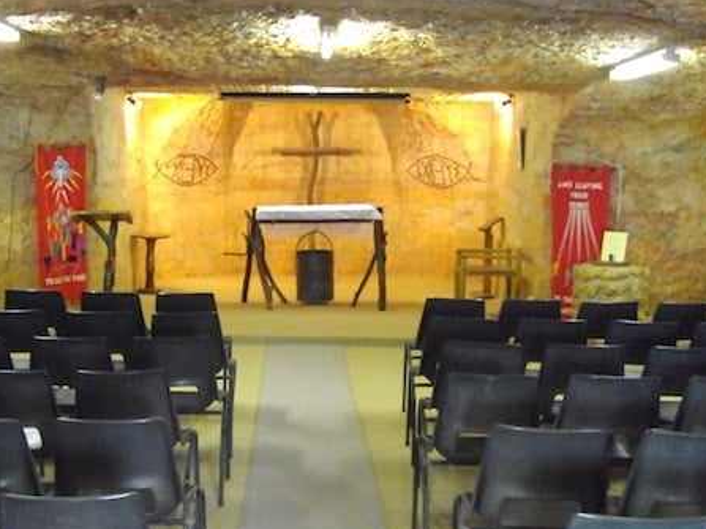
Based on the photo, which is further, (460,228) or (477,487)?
(460,228)

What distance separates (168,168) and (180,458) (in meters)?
8.47

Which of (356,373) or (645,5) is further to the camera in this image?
(356,373)

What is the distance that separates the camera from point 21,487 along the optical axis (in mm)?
3115

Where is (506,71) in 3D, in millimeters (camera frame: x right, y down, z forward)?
(1410, -1776, 8650)

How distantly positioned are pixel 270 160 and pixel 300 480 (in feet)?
29.9

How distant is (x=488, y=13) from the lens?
20.8 feet

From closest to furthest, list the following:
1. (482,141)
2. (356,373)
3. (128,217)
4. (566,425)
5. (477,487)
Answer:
(477,487), (566,425), (356,373), (128,217), (482,141)

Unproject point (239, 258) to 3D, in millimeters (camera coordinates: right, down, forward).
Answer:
(-1639, -90, 13236)

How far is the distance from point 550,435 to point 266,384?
152 inches

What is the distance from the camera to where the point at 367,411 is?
6.05 meters

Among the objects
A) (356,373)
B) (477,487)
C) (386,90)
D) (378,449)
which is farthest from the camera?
(386,90)

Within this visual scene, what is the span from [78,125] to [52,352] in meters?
5.51

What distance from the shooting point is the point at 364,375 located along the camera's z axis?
23.3 ft

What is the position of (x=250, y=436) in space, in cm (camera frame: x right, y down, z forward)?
(-61, 103, 545)

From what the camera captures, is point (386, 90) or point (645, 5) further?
point (386, 90)

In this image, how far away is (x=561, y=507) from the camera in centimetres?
328

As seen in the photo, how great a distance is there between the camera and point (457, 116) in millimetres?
13050

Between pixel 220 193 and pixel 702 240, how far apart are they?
648cm

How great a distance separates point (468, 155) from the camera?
13220 mm

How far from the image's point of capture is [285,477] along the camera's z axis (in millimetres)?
4737

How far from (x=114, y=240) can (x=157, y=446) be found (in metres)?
6.47

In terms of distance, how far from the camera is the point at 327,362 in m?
7.51
